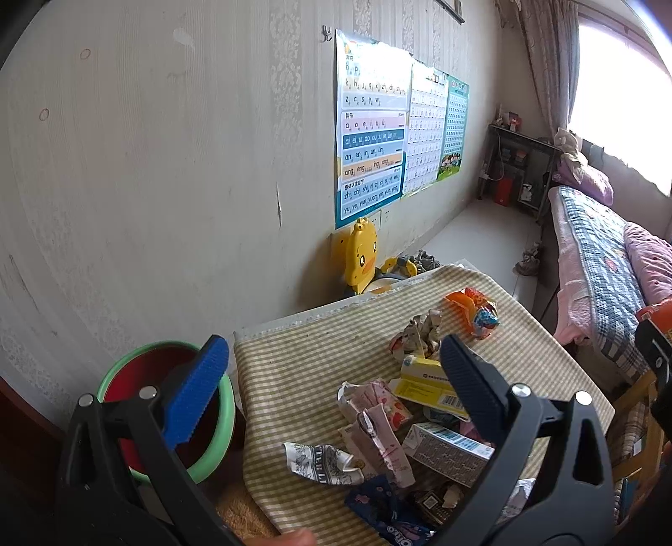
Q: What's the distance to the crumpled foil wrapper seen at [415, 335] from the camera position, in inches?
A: 13.2
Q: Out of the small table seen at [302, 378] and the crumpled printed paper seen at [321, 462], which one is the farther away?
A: small table
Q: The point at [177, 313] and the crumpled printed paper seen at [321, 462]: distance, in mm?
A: 437
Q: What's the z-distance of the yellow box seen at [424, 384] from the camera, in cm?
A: 28.7
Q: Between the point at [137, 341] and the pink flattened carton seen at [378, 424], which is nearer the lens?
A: pink flattened carton seen at [378, 424]
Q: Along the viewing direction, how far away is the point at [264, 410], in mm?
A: 294
